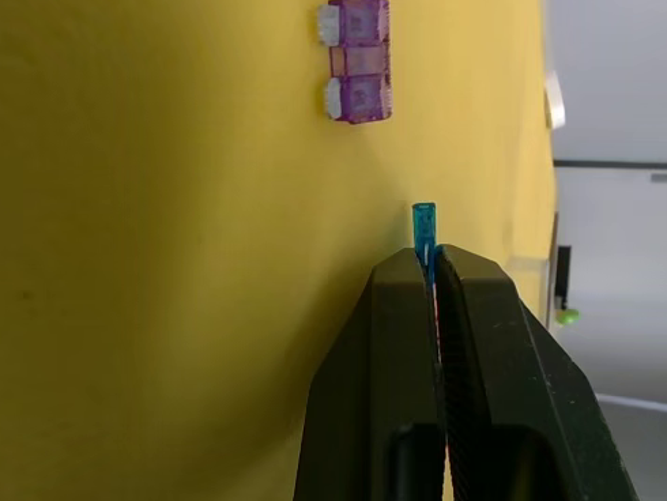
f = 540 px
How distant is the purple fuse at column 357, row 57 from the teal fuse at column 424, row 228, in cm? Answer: It comes to 3.8 cm.
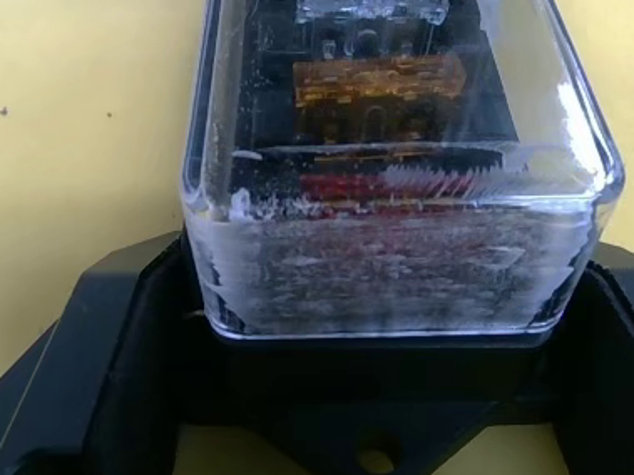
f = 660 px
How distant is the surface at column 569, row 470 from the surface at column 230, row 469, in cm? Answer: It comes to 4.2 cm.
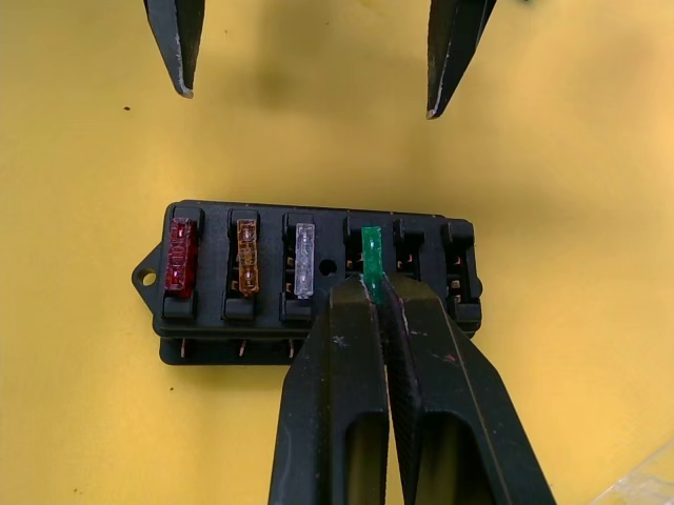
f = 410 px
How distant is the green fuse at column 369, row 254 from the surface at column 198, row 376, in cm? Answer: It comes to 5.9 cm.
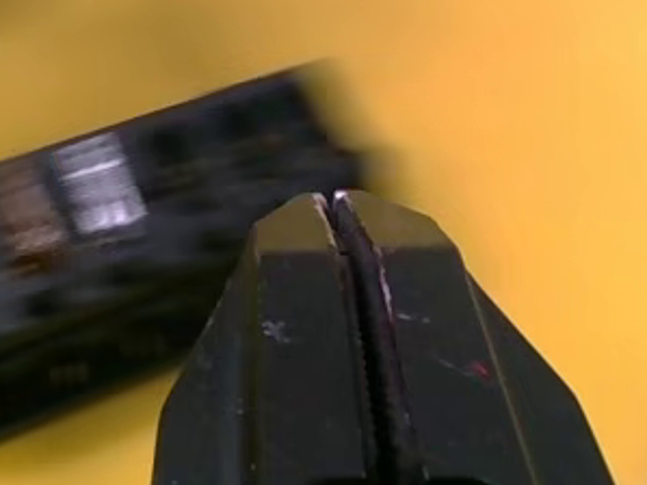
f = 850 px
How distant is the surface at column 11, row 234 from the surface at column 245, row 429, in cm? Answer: It comes to 10.4 cm.
